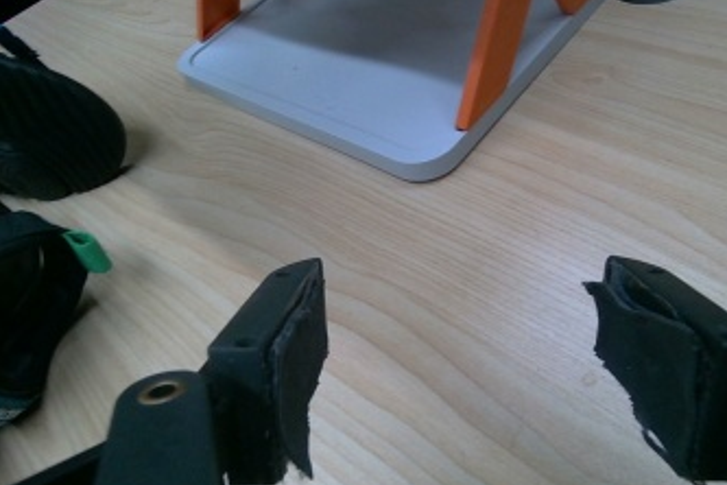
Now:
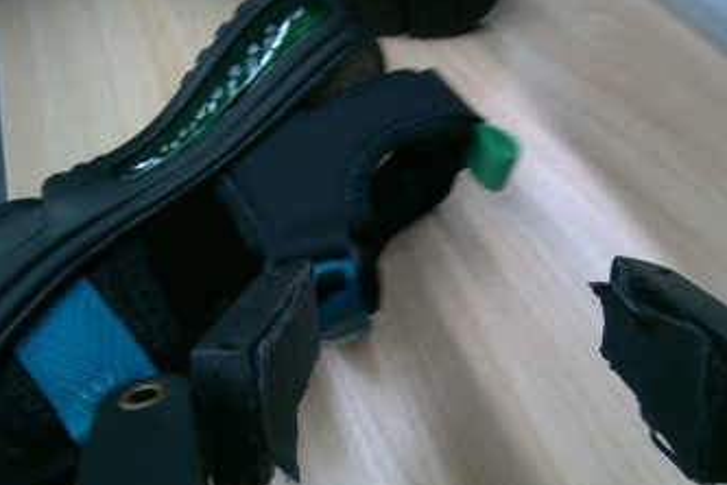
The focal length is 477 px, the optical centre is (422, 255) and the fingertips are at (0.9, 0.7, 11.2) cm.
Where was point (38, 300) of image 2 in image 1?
out of view
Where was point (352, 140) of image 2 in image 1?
out of view
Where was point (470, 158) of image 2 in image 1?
[77, 256]
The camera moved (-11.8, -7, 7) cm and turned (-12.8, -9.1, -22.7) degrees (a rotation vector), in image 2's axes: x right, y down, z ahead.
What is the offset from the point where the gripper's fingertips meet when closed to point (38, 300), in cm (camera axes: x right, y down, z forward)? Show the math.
Match in image 1: out of view, so can't triangulate
Depth ≈ 11.8 cm
Right of the camera = (x - centre x) · depth / focal length = (38 - 422) · 11.8 / 477 = -9.5 cm
Down from the camera = (y - centre y) · depth / focal length = (300 - 255) · 11.8 / 477 = 1.1 cm
Offset = (right, down, depth) - fingertips = (-9.5, 1.1, 11.8) - (0.9, 0.7, 11.2) = (-10.4, 0.4, 0.6) cm
Between the fingers? no
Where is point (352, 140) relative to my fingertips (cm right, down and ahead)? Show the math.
Match in image 1: out of view, so can't triangulate
Depth ≈ 13.3 cm
Right of the camera = (x - centre x) · depth / focal length = (352 - 422) · 13.3 / 477 = -2.0 cm
Down from the camera = (y - centre y) · depth / focal length = (140 - 255) · 13.3 / 477 = -3.2 cm
Offset = (right, down, depth) - fingertips = (-2.0, -3.2, 13.3) - (0.9, 0.7, 11.2) = (-2.9, -3.9, 2.1) cm
Between the fingers? no
